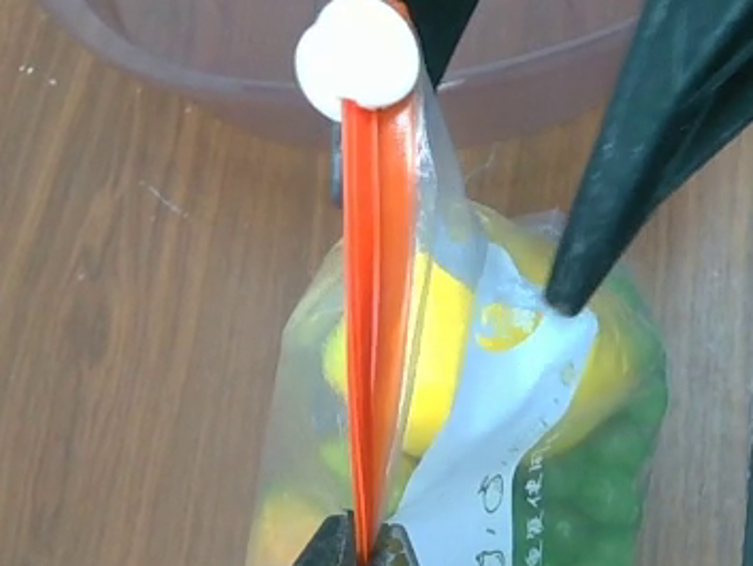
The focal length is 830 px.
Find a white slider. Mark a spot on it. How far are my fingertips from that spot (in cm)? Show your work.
Where the fingertips would meet: at (366, 542), depth: about 14.8 cm
White slider: at (359, 58), depth: about 11.5 cm
Forward = object depth - fingertip depth = 11.5 - 14.8 = -3.3 cm
Right of the fingertips: about 0.1 cm
Down from the fingertips: about -7.2 cm
Straight-line distance = sqrt(forward^2 + right^2 + down^2) = sqrt((-3.3)^2 + 0.1^2 + (-7.2)^2) = 7.9 cm
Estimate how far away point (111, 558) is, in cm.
45.3
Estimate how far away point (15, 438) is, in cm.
47.8
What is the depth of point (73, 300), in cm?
48.8
